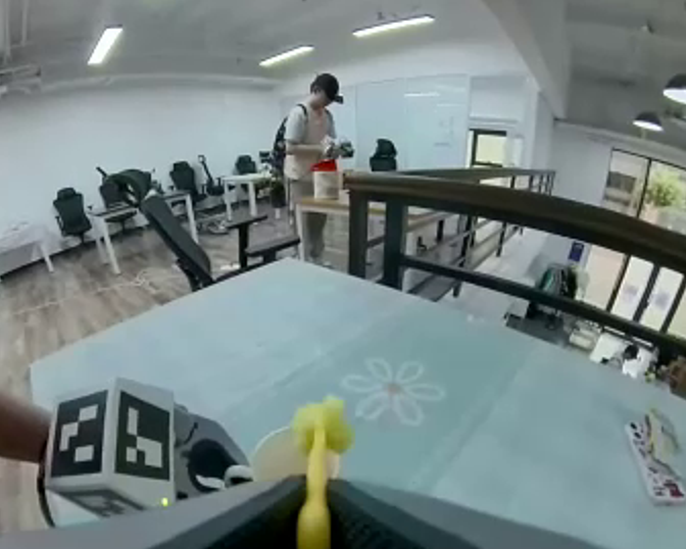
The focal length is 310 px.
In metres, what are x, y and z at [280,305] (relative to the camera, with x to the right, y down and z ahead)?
(-0.144, 0.069, 0.699)

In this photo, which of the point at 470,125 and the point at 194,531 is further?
the point at 470,125

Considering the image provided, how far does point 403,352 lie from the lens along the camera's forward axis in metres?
0.541

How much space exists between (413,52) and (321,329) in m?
5.132

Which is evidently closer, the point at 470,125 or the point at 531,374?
the point at 531,374

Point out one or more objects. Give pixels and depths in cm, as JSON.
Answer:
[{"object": "yellow brush", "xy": [313, 488], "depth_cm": 9.3}]

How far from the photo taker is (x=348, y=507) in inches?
2.94

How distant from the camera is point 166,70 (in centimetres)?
395.1

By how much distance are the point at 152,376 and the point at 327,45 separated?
5.976m

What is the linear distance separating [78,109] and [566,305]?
569.2 cm

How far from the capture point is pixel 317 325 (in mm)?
622

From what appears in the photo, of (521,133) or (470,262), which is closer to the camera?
(470,262)

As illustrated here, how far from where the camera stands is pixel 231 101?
203.07 inches

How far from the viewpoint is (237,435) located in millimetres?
359

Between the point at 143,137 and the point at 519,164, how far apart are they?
566.1cm

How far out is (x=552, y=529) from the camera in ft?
0.762

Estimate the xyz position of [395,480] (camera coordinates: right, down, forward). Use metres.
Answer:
(0.065, 0.237, 0.306)

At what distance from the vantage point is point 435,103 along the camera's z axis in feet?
14.329
